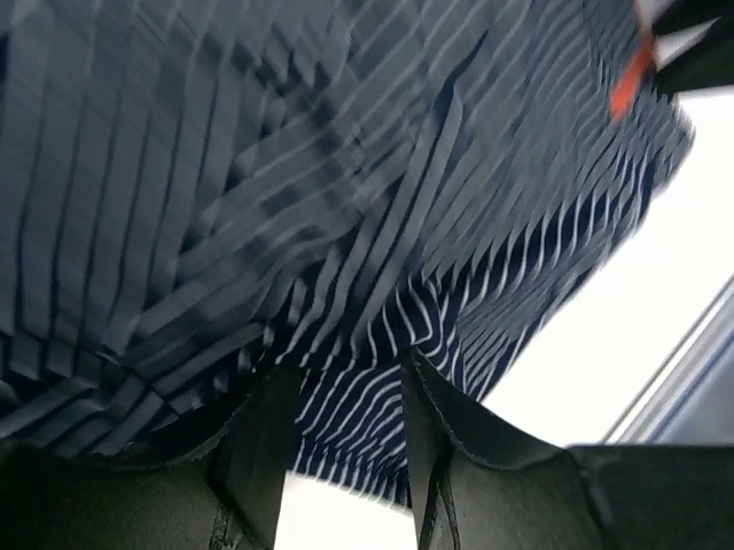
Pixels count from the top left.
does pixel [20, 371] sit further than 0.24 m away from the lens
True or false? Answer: false
